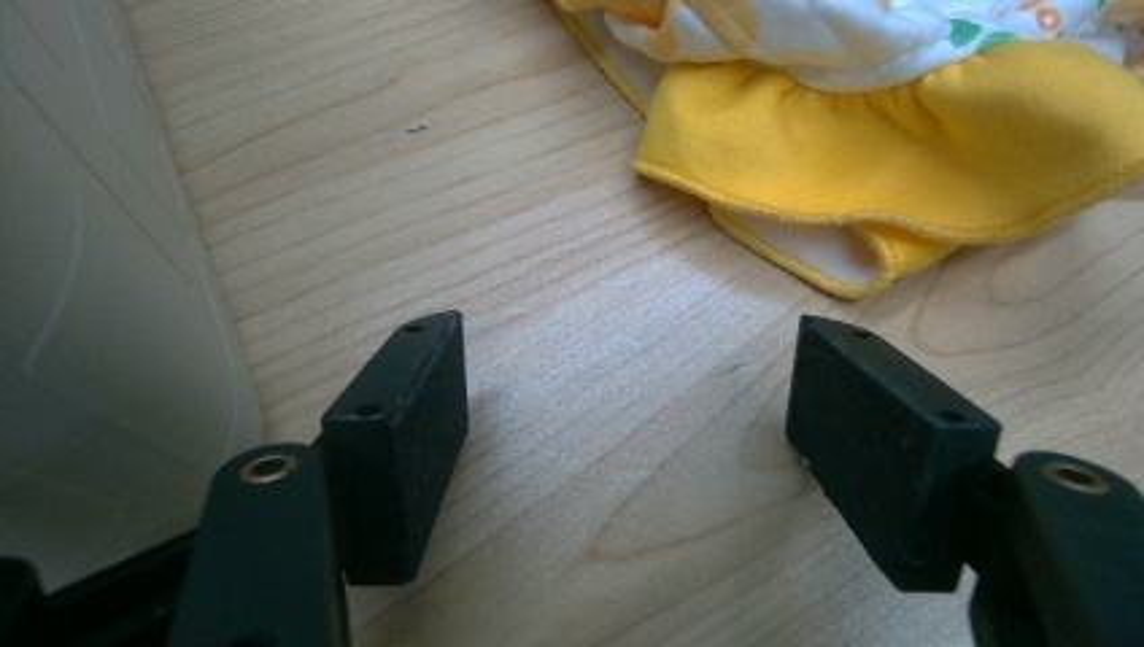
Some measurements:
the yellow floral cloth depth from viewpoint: 11.8cm
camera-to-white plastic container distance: 6.8cm
